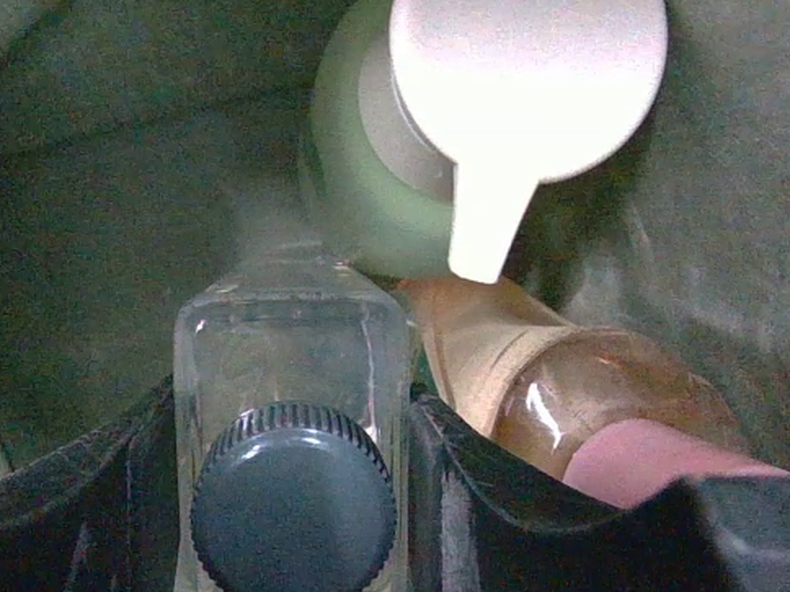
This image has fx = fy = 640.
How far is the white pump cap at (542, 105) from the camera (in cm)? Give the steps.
Real size ≈ 4.4 cm
Edge pixels: (400, 105), (650, 105)
Size in the image = 650 - 400 = 250 px
Distance from the camera = focal length × real size / size in the image = 640 × 4.4 / 250 = 11.3 cm
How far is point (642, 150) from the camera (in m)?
0.138
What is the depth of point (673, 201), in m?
0.132
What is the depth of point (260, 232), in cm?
28.1
